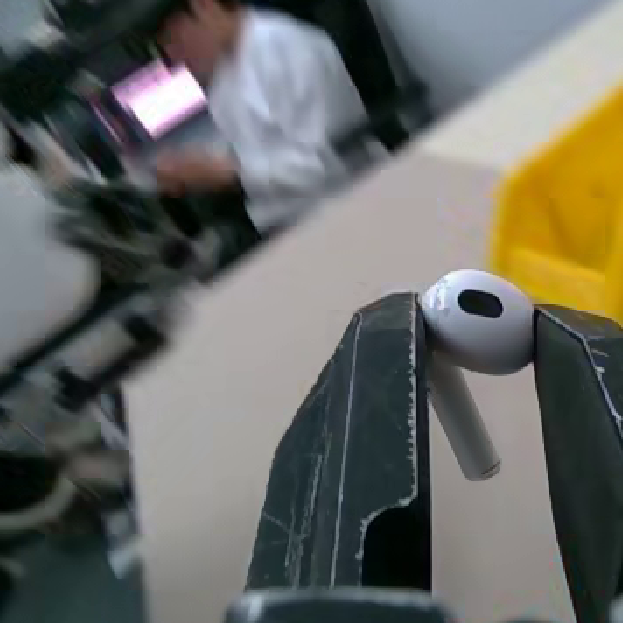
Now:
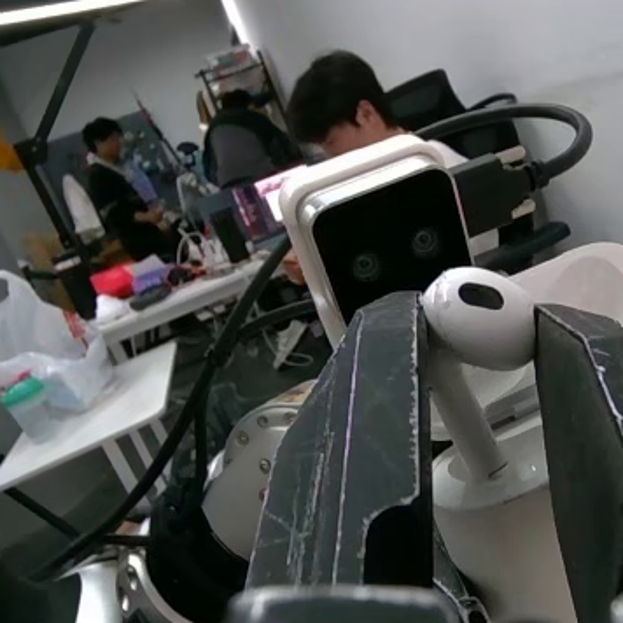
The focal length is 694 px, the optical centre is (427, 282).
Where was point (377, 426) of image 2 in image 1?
on the gripper
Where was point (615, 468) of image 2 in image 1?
on the gripper
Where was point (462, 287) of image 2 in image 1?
on the gripper
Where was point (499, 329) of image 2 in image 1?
moved
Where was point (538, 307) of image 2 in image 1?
on the gripper
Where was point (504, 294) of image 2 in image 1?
on the gripper
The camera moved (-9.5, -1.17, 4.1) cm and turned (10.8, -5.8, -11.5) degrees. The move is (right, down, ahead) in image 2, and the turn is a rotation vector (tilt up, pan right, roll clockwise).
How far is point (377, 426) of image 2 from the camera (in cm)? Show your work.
Match in image 1: it moves with the camera, so can't triangulate
Depth ≈ 6.5 cm
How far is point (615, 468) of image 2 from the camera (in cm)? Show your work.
Match in image 1: it moves with the camera, so can't triangulate
Depth ≈ 6.5 cm
